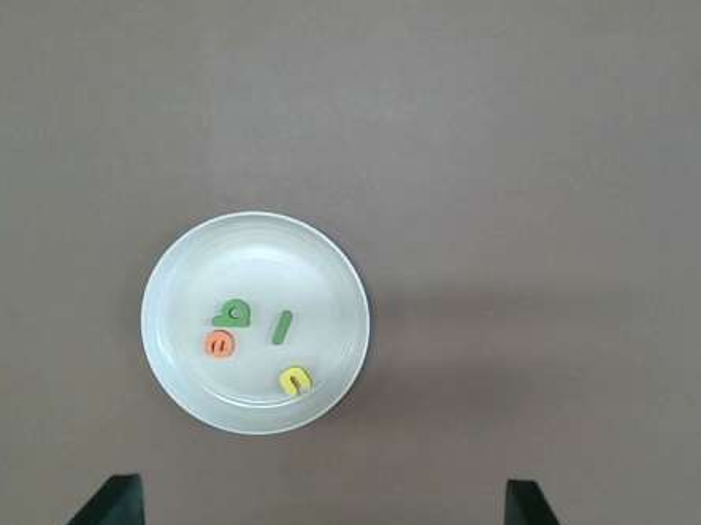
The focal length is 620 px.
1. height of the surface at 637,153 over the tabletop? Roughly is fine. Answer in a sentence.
Its height is 0mm.
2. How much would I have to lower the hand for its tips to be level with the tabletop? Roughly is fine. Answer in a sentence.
The drop is 395mm.
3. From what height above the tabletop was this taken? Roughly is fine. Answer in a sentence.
It's 551mm up.
